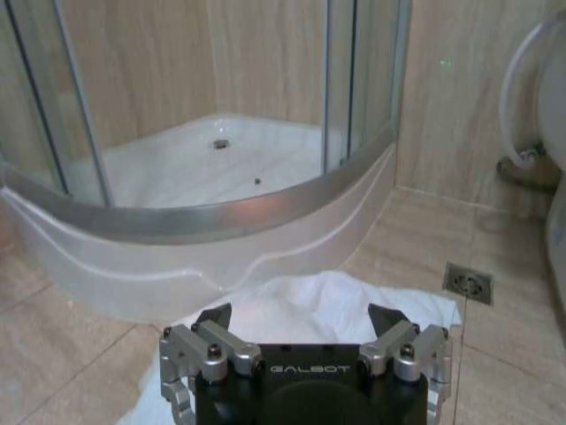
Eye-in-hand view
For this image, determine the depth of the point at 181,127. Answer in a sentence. The point at 181,127 sits 125.1 centimetres from the camera.
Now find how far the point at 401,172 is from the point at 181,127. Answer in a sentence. Taking depth into account, the point at 181,127 and the point at 401,172 are 90.5 centimetres apart.
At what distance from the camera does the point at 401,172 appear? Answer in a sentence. The z-distance from the camera to the point at 401,172 is 102.7 centimetres.
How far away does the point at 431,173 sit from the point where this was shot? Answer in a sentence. Along the camera's viewing axis, the point at 431,173 is 97.5 centimetres out.
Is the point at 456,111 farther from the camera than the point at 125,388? Yes
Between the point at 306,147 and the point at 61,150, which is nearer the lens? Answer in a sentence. Of the point at 61,150 and the point at 306,147, the shallower in depth is the point at 61,150.
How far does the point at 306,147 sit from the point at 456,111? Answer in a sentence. The straight-line distance between the point at 456,111 and the point at 306,147 is 49.6 centimetres.
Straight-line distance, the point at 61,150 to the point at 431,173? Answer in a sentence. A string stretched from the point at 61,150 to the point at 431,173 would measure 102.5 centimetres.
